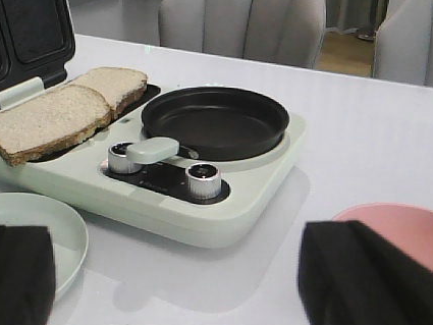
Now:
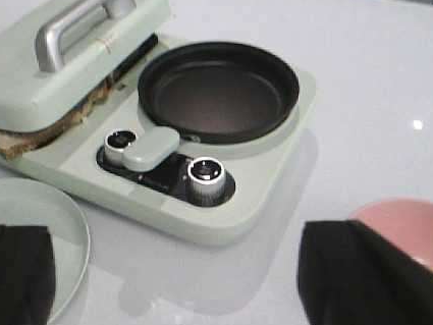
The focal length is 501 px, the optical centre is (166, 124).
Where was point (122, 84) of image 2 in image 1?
[126, 119]
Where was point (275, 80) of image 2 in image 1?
[267, 119]
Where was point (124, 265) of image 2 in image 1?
[120, 269]
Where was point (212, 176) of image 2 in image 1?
[208, 175]
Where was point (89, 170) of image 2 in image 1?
[92, 176]
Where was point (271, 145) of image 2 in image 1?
[265, 162]
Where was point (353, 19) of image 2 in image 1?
[343, 90]
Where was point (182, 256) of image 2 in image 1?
[178, 263]
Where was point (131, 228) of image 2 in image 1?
[129, 240]
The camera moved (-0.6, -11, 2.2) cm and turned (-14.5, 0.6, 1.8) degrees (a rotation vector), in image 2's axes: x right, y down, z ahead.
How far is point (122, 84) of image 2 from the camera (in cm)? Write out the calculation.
Same point in image 1: (126, 119)
Lens distortion: small
Corrected for the turn = (126, 119) rotated by (14.5, -0.6, -1.8) degrees = (117, -10)
Shift in y = -10 - 84 = -94 px
Pixels from centre = -10 - 124 = -134 px
Depth = (focal length * move down - pixels from centre * move ahead) / shift = (501 * (-11) - (-134) * 2.2) / (-94) = (-5511 - (-294.8)) / (-94) = -5216.2 / (-94) = 55.5 cm
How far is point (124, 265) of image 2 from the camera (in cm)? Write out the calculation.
Same point in image 1: (120, 269)
Lens distortion: small
Corrected for the turn = (120, 269) rotated by (14.5, -0.6, -1.8) degrees = (119, 140)
Shift in y = 140 - 265 = -125 px
Pixels from centre = 140 - 124 = 16 px
Depth = (focal length * move down - pixels from centre * move ahead) / shift = (501 * (-11) - 16 * 2.2) / (-125) = (-5511 - 35.2) / (-125) = -5546.2 / (-125) = 44.4 cm
